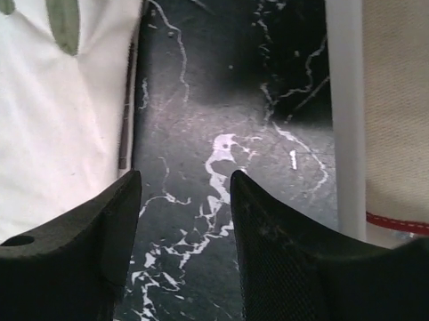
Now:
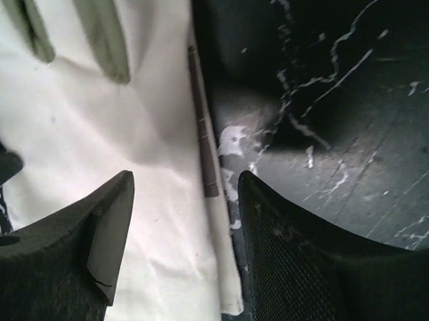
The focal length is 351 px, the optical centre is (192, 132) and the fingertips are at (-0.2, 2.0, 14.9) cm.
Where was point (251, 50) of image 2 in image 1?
[236, 66]
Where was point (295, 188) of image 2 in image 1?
[281, 188]
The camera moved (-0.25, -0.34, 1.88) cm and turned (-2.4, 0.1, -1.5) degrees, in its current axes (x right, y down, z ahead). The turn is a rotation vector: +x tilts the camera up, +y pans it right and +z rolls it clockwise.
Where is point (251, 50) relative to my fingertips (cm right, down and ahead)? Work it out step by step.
In image 1: (236, 66)
Lens distortion: small
With the camera's turn undone = (236, 66) rotated by (2.4, -0.1, 1.5) degrees = (238, 52)
Shift in x = 238 - 251 = -13 px
Pixels from centre = 238 - 192 = 46 px
Depth = (focal length * move right - pixels from centre * move ahead) / shift = (351 * (-0.25) - 46 * 1.88) / (-13) = (-87.75 - 86.48) / (-13) = -174.23 / (-13) = 13.4 cm
Right of the camera = (x - centre x) * depth / focal length = (251 - 192) * 13.4 / 351 = 2.3 cm
Down from the camera = (y - centre y) * depth / focal length = (50 - 132) * 13.4 / 351 = -3.1 cm
From the fingertips = (right, down, depth) - fingertips = (2.3, -3.1, 13.4) - (-0.2, 2.0, 14.9) = (2.5, -5.1, -1.5) cm
Is that point where the fingertips would close? no
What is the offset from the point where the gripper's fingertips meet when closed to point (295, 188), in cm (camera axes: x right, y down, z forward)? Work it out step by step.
In image 1: (281, 188)
Lens distortion: small
With the camera's turn undone = (281, 188) rotated by (2.4, -0.1, 1.5) degrees = (279, 175)
Shift in x = 279 - 295 = -16 px
Pixels from centre = 279 - 192 = 87 px
Depth = (focal length * move right - pixels from centre * move ahead) / shift = (351 * (-0.25) - 87 * 1.88) / (-16) = (-87.75 - 163.56) / (-16) = -251.31 / (-16) = 15.7 cm
Right of the camera = (x - centre x) * depth / focal length = (295 - 192) * 15.7 / 351 = 4.6 cm
Down from the camera = (y - centre y) * depth / focal length = (188 - 132) * 15.7 / 351 = 2.5 cm
From the fingertips = (right, down, depth) - fingertips = (4.6, 2.5, 15.7) - (-0.2, 2.0, 14.9) = (4.8, 0.5, 0.8) cm
Is that point where the fingertips would close? maybe
